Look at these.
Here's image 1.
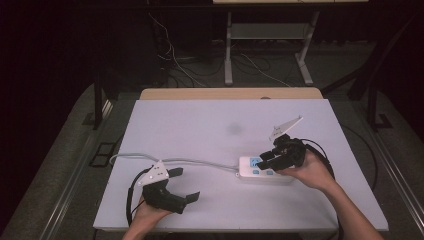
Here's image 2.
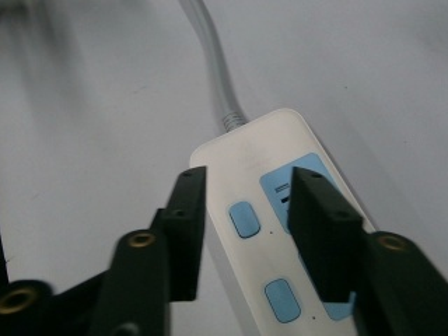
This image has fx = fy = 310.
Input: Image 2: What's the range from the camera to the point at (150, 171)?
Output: 20.8 cm
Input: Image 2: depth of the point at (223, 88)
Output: 22.2 cm
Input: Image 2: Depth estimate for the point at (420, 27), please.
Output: 21.5 cm
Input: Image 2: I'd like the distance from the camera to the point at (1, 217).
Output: 21.3 cm
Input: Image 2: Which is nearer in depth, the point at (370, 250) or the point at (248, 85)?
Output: The point at (370, 250)
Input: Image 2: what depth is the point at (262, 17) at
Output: 24.1 cm
